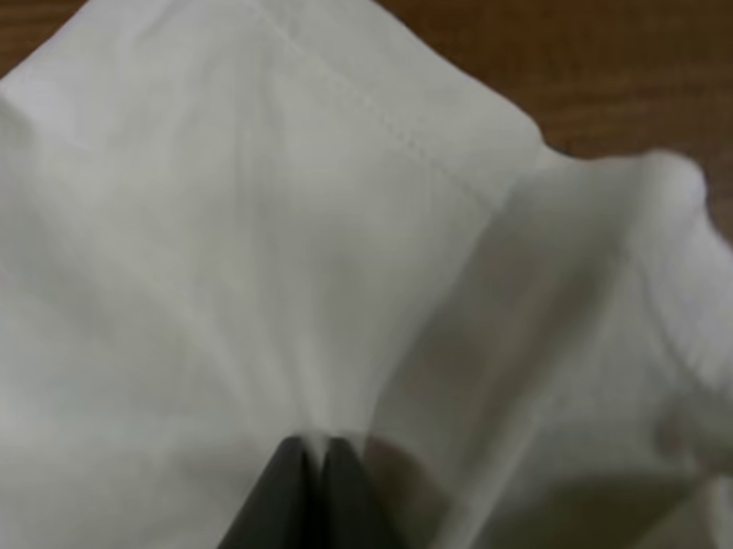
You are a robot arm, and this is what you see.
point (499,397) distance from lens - 11.6 centimetres
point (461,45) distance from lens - 12.7 centimetres
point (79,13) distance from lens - 10.5 centimetres
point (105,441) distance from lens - 9.9 centimetres
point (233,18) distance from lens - 11.3 centimetres
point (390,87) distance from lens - 12.0 centimetres
